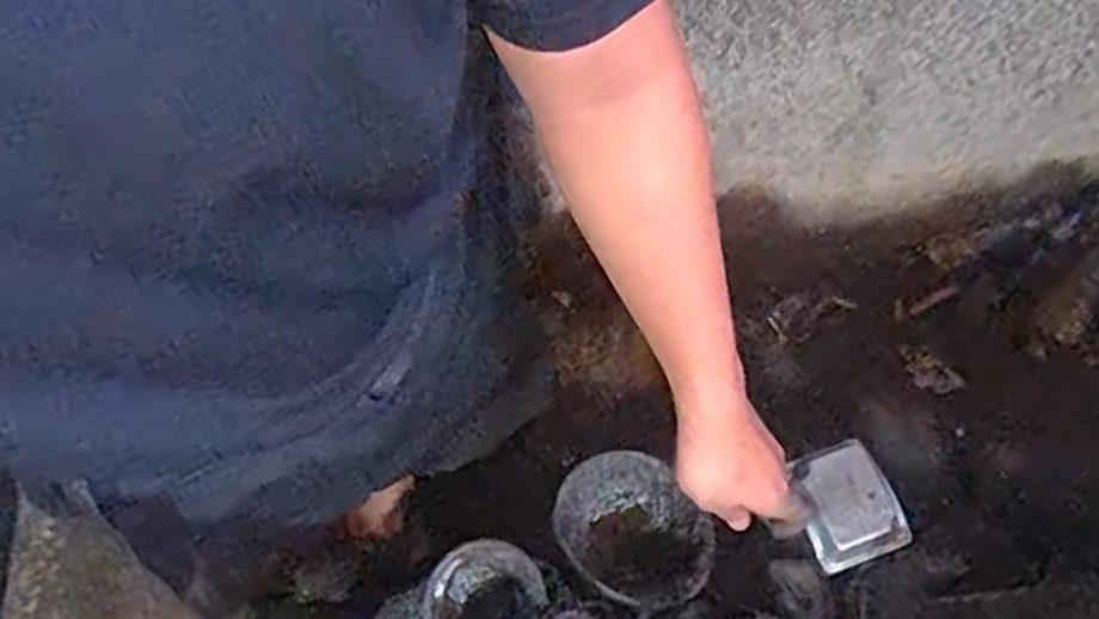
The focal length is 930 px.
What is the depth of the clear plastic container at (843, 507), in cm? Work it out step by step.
Opposite edges: (826, 448), (870, 560)
Real span: about 9.1 cm
Span in the image = sqrt((870 - 826)^2 + (560 - 448)^2) = 120 px
Depth = focal length * real span / span in the image = 930 * 9.1 / 120 = 70.5 cm
